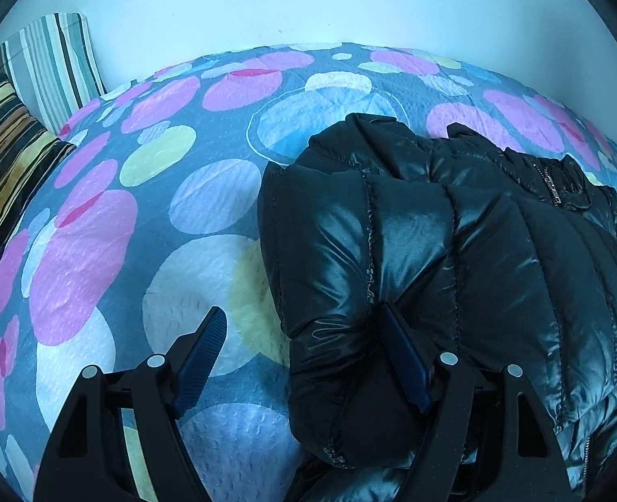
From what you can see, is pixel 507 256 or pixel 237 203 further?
pixel 237 203

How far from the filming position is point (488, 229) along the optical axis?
0.320 feet

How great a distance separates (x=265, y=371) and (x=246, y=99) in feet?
0.96

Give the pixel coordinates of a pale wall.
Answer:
(261, 12)

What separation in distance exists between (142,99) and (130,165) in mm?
261

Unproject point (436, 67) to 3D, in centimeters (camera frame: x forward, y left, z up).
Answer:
(30.3, -22.2, 31.0)

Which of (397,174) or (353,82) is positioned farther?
(353,82)

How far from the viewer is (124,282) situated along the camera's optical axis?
0.14 m

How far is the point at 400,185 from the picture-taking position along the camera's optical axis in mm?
108

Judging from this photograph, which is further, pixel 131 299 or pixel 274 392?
pixel 131 299

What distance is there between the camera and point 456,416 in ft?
0.15

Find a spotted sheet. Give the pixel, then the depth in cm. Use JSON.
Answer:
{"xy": [111, 236], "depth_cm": 16.4}

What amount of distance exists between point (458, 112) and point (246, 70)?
1.054 feet

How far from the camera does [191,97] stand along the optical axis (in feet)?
0.97

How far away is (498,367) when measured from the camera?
71mm

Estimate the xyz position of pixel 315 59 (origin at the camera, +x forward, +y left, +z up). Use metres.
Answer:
(0.325, -0.014, 0.313)

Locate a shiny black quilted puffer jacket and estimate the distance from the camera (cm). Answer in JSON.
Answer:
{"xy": [444, 244], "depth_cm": 10.1}

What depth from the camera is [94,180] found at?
0.22m

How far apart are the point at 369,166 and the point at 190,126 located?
0.23 meters

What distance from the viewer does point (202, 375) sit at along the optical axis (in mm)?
80
